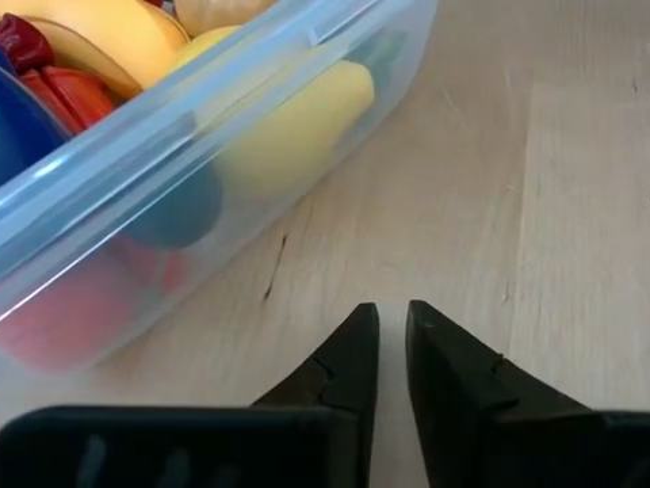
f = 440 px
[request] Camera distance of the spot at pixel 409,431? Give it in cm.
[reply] ~9.9 centimeters
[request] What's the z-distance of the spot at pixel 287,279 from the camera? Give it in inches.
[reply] ~4.8 inches
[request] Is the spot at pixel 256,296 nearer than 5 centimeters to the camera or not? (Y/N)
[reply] N
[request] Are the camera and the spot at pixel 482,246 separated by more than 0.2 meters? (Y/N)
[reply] N
